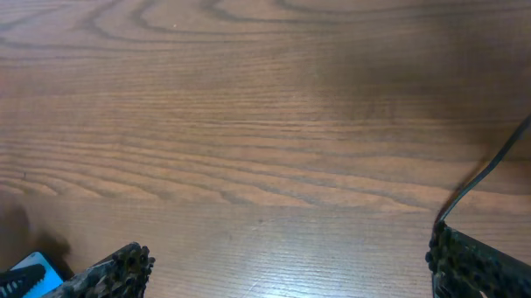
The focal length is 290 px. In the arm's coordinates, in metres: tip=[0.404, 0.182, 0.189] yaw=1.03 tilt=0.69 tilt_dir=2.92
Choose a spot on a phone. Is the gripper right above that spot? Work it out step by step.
Phone: at (30, 261)
Spot straight below the gripper: (328, 234)
Gap right in the picture ≈ -0.365 m
Gap up in the picture ≈ -0.039 m
Picture right, in the arm's axes = (cos(yaw), sin(yaw)) = (cos(1.03), sin(1.03)) = (0.515, 0.857)
Picture up, in the arm's axes = (-sin(yaw), cos(yaw)) = (-0.857, 0.515)
Move = gap right · picture right + gap up · picture up = -0.365 · (0.515, 0.857) + (-0.039) · (-0.857, 0.515) = (-0.155, -0.333) m
New position = tip + move = (0.404, 0.182) + (-0.155, -0.333) = (0.249, -0.151) m
Length of the move = √((-0.155)² + (-0.333)²) = 0.367 m
Lined up (within 0.02 m)? 0.367 ≥ 0.02, so no
